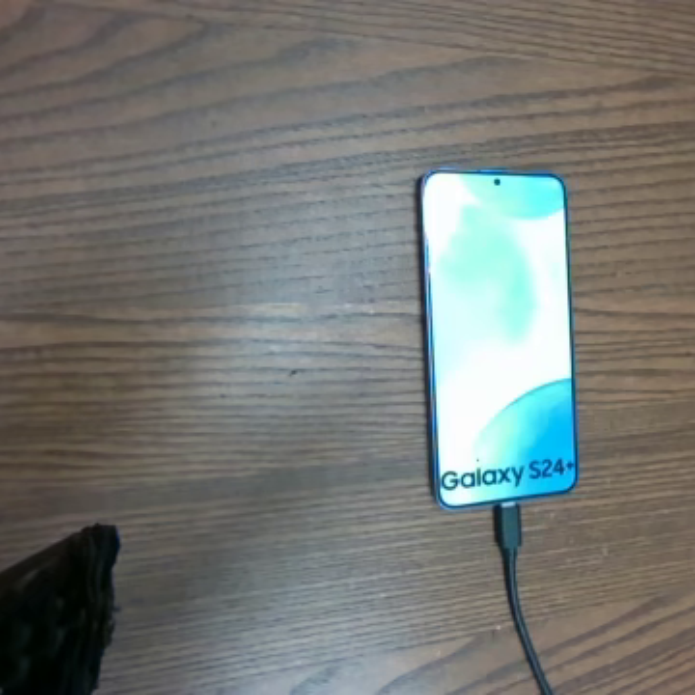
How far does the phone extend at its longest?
0.155 m
